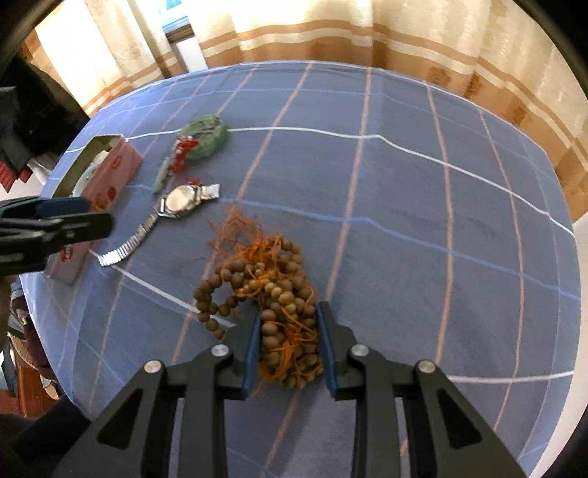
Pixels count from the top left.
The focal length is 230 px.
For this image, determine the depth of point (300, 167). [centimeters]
18.3cm
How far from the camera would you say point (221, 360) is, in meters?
0.071m
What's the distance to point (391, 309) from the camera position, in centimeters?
13.1cm
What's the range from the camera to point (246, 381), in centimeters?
6.6cm
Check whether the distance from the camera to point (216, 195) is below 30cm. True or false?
True
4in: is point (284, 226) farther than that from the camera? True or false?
True
